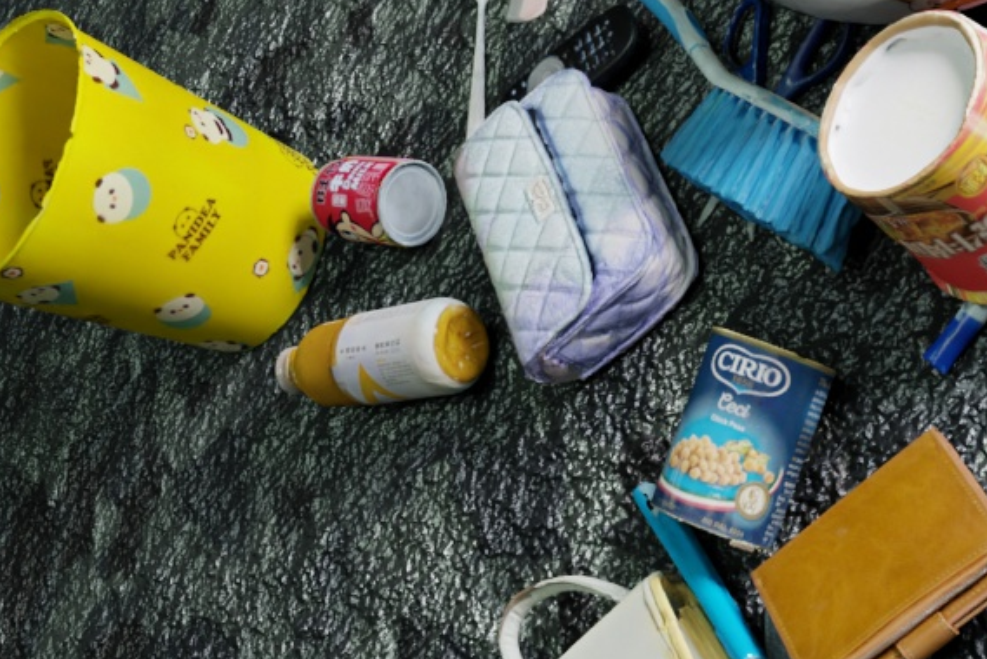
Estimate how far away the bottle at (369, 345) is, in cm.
116.2
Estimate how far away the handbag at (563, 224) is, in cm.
106.8
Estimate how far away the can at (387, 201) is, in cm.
122.3
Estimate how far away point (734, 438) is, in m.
0.872
